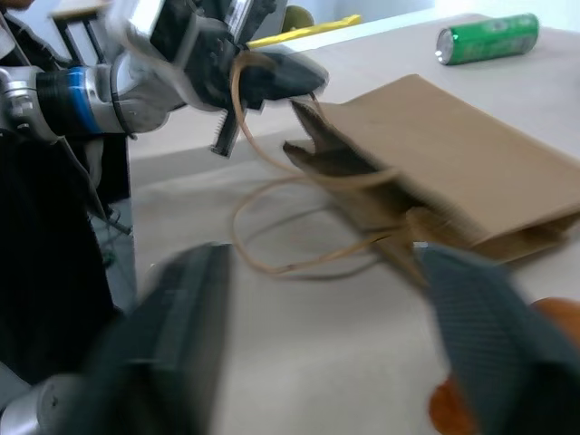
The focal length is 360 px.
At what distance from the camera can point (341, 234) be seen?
11.01 inches

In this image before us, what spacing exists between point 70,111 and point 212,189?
0.141 meters

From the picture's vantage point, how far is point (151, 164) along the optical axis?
0.427 m

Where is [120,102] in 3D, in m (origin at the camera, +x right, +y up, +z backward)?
(-0.140, 0.098, -0.299)

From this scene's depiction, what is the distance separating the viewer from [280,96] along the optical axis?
259 mm

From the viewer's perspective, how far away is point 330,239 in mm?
277

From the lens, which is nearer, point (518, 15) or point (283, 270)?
point (283, 270)

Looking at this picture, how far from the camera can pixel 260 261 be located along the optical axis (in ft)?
0.893

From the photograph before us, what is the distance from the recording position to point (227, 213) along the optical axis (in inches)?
12.95

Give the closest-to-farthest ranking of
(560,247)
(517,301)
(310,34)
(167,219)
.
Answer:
(517,301) < (560,247) < (167,219) < (310,34)

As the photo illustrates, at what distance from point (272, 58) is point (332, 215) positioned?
0.131 m

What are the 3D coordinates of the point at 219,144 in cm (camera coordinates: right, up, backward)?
(-5.4, 6.0, -29.2)

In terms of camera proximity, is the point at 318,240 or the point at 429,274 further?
the point at 318,240

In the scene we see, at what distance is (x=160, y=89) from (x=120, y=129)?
56 mm

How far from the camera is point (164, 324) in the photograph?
61 millimetres

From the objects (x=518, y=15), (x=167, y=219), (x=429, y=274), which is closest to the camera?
(x=429, y=274)

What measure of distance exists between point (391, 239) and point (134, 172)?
0.310m

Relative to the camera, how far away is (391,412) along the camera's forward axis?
17.4cm

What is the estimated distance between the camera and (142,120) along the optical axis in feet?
1.029

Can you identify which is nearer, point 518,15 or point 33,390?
point 33,390

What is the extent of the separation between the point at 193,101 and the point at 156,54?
4.9cm

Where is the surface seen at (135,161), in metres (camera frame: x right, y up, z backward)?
(-0.186, 0.070, -0.441)

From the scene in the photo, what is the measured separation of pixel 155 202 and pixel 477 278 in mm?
337
